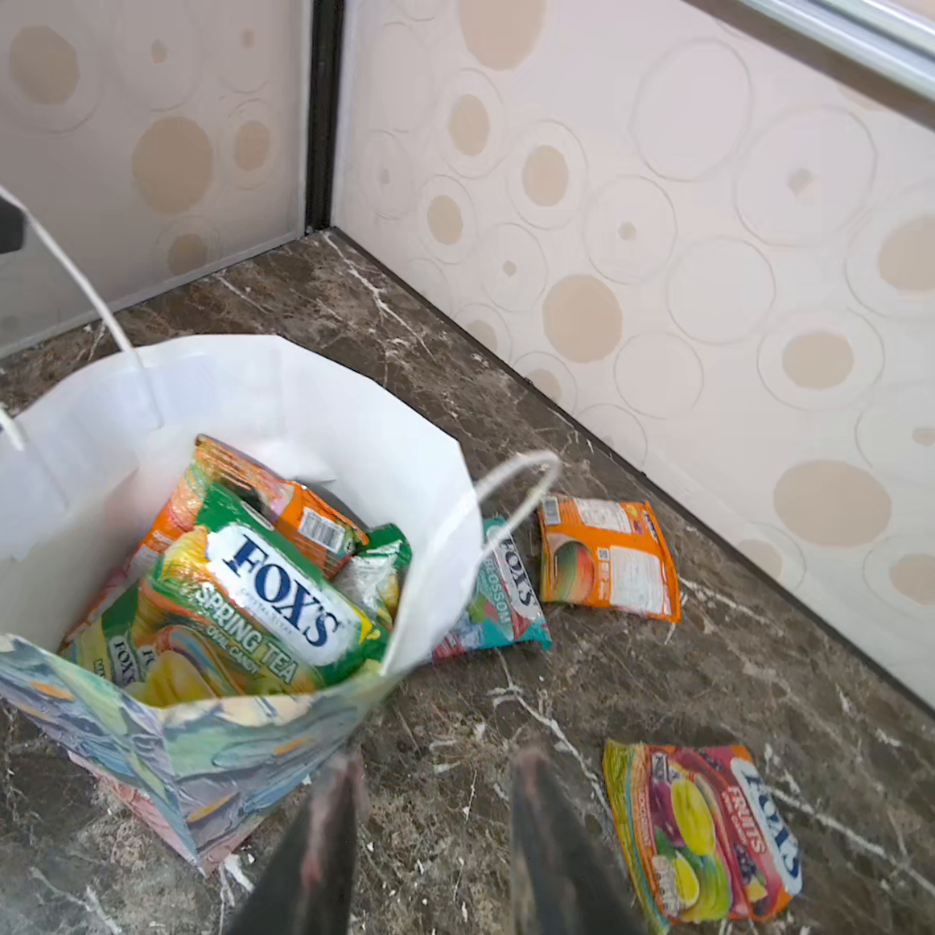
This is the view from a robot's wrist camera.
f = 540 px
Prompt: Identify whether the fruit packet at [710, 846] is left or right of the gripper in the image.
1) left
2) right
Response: 2

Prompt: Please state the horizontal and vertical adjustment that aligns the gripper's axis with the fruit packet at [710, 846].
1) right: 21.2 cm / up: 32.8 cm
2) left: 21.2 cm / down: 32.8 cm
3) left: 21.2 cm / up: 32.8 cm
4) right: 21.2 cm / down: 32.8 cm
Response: 4

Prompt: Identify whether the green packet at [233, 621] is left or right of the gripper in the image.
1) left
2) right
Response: 1

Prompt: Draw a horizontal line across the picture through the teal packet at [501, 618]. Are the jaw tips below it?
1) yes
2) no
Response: 1

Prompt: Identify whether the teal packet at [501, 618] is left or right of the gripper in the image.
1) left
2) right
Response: 2

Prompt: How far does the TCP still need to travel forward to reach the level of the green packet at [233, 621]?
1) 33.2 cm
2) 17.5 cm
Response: 2

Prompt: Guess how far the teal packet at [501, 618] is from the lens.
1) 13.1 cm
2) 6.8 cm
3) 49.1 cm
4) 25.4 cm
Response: 3

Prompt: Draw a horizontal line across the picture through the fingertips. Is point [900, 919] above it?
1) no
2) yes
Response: 1

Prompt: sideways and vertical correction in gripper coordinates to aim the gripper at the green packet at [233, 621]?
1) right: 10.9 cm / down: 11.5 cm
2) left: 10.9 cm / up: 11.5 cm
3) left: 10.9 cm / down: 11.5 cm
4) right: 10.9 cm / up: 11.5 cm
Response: 3

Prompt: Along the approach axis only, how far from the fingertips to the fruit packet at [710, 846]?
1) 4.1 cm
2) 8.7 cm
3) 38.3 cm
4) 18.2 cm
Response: 4

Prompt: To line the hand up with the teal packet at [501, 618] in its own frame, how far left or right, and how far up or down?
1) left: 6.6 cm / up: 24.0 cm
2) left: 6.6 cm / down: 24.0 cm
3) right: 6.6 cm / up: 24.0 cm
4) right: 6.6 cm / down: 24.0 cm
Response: 4

